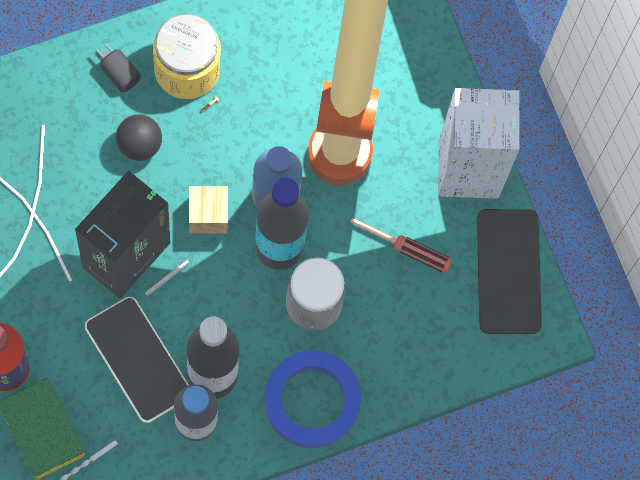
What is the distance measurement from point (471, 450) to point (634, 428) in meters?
0.27

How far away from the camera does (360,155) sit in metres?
2.77

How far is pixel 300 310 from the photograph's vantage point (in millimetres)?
2667

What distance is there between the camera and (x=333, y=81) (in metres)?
2.58

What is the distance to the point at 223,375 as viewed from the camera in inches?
102.36

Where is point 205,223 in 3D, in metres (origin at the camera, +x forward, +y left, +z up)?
(2.729, 0.137, 0.020)

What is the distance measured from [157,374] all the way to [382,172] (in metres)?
0.38

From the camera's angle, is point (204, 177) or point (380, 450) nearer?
point (204, 177)

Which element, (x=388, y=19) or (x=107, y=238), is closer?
(x=107, y=238)

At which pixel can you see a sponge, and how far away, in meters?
[41,428], 2.669 meters

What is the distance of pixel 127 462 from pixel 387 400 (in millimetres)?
319

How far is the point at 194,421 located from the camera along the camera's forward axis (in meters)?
2.61

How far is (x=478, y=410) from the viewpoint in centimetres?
364.2

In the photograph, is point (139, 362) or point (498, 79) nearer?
point (139, 362)

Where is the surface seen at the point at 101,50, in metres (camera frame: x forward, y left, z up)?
(2.815, 0.271, 0.235)

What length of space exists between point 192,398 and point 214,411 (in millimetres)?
43

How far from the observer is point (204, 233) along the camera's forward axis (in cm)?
277.1

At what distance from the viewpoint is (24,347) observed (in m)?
2.65
